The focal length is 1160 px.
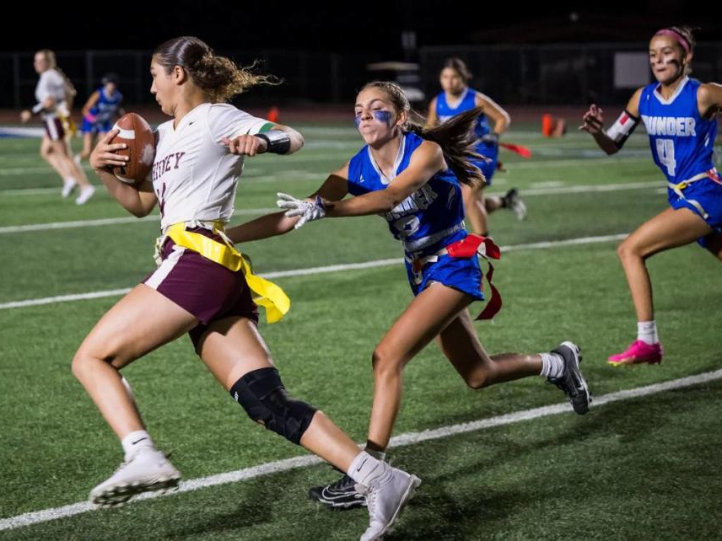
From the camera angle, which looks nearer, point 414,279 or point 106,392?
point 106,392

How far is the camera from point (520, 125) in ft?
114

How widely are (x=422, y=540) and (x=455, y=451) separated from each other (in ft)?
3.49

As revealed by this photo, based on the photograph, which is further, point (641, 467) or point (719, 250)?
point (719, 250)

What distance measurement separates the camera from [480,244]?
16.2ft

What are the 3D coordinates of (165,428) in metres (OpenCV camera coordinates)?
(-0.96, 0.78, 5.71)

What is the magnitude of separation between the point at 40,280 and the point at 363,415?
491 cm

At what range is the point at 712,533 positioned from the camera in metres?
4.24

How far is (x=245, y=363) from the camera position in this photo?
4182mm

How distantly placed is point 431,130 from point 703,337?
336 centimetres

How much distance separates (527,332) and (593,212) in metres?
6.71

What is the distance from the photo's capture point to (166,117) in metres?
39.6

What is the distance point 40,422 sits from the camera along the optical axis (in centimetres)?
581

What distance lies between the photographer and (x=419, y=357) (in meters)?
7.22

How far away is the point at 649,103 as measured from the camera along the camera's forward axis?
707 centimetres

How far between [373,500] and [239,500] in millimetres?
801

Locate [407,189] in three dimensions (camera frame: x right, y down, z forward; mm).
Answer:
(185, -321, 4593)

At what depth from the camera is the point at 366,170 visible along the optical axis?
16.1 ft

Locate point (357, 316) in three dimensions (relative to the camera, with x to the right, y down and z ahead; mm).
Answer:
(-27, 330, 8360)

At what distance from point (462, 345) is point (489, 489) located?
67 centimetres

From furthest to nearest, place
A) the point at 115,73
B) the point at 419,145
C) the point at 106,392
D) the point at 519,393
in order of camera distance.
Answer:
the point at 115,73, the point at 519,393, the point at 419,145, the point at 106,392

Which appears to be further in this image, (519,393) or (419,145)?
(519,393)

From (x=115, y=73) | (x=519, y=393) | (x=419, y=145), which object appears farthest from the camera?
(x=115, y=73)
